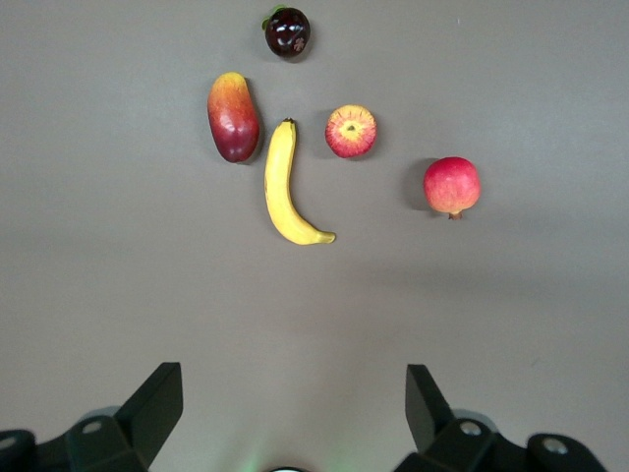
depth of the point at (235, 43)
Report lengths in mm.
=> 540 mm.
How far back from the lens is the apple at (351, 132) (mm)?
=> 498 mm.
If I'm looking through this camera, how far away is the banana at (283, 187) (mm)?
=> 547 mm.
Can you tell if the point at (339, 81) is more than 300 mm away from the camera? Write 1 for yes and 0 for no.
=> 1
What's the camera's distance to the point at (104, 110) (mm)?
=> 570 mm.
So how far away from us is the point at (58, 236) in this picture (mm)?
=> 618 mm.
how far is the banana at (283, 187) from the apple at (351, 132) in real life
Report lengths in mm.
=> 124 mm.
